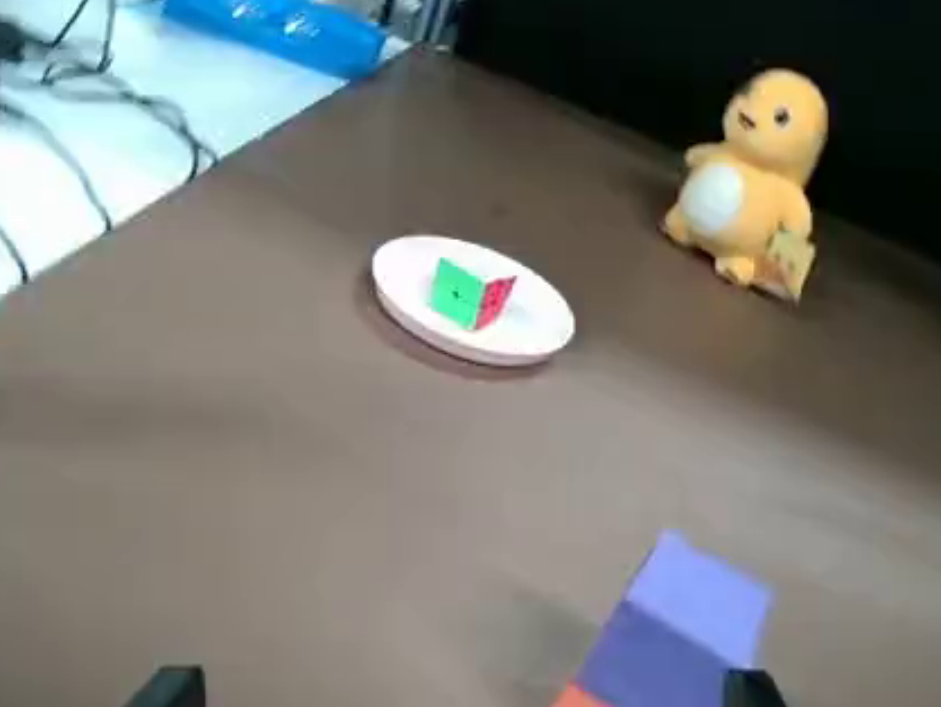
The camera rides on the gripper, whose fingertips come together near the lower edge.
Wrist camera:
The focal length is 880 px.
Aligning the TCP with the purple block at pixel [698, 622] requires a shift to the right.
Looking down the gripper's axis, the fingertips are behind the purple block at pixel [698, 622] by 209 millimeters.
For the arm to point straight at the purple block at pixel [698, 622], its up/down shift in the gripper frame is 72 millimeters down.
